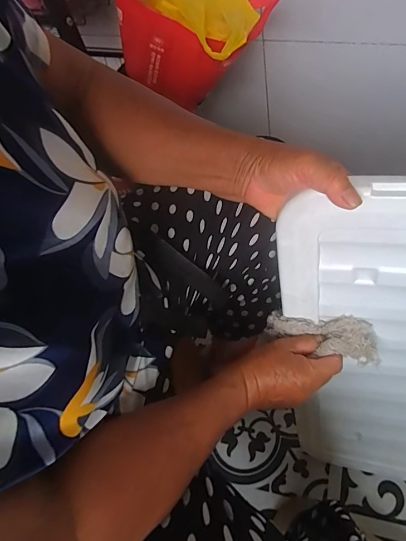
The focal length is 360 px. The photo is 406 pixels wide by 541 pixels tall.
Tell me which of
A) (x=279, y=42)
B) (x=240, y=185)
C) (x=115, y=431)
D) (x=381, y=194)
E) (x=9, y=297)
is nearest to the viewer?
(x=9, y=297)

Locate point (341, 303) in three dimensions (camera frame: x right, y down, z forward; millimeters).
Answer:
(160, 35, 386)

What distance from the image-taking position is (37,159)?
258mm

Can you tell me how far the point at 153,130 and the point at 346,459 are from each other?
23.55 inches

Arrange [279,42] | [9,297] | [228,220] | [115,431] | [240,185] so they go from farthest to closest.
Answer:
1. [279,42]
2. [228,220]
3. [240,185]
4. [115,431]
5. [9,297]

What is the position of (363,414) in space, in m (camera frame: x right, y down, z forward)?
(0.243, 0.211, 0.513)

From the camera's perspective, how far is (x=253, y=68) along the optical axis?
0.826 meters

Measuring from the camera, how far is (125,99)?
33.3 cm

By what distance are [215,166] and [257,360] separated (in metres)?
0.204

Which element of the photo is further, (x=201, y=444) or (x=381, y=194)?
(x=201, y=444)

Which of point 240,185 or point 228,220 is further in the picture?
point 228,220

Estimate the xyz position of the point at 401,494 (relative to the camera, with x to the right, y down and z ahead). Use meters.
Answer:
(0.343, 0.376, 0.582)

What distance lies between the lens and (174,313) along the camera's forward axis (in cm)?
44.0

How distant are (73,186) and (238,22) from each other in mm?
441

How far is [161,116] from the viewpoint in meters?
0.336

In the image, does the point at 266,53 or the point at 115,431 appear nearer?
the point at 115,431

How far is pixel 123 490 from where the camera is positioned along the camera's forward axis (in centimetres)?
28.0

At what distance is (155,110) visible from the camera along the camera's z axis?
1.106ft

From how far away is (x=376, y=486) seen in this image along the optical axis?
1.975 feet

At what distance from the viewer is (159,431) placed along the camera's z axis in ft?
1.035

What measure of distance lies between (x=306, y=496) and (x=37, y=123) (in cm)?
66.0

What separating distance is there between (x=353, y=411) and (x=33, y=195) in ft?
1.619
